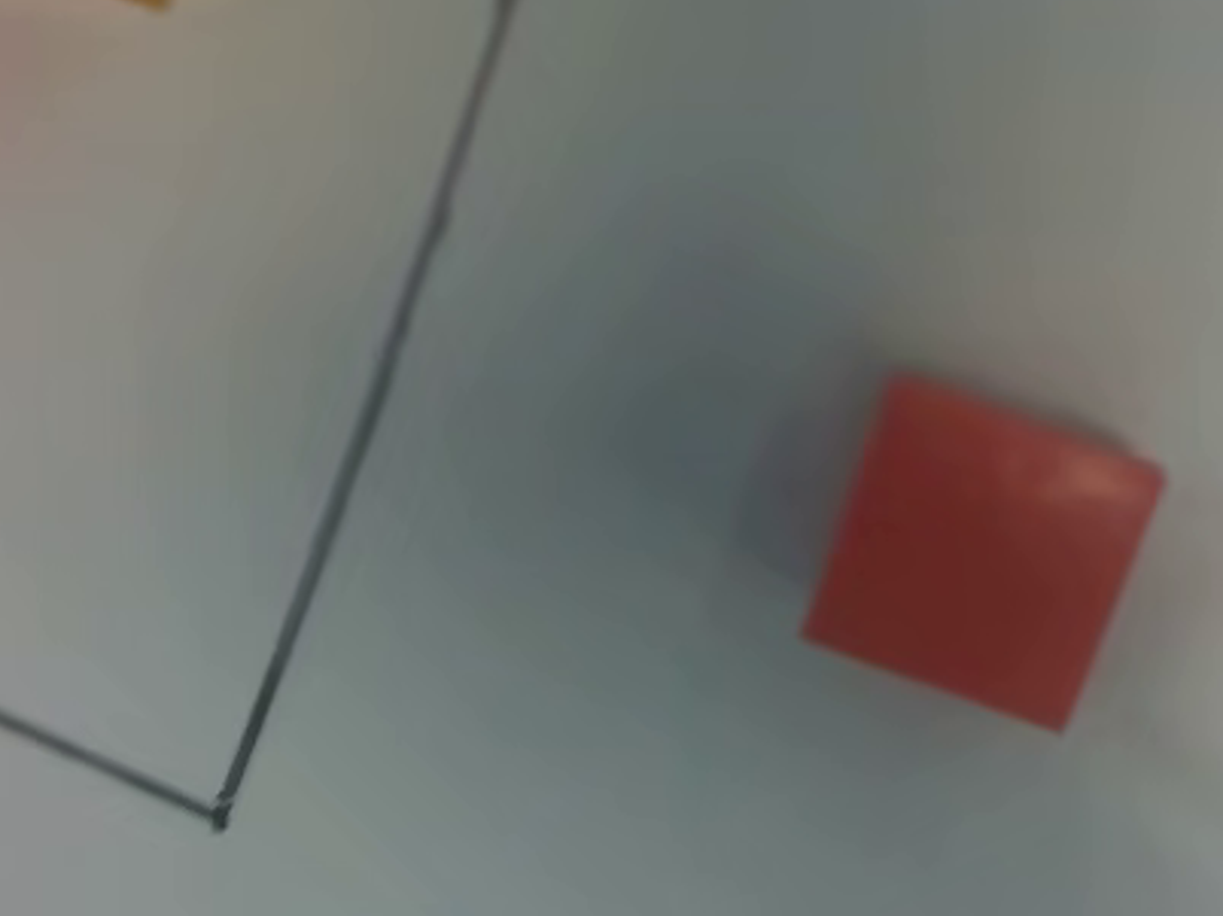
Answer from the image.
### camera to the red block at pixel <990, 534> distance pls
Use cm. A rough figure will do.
26 centimeters

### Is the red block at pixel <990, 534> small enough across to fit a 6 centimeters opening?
yes

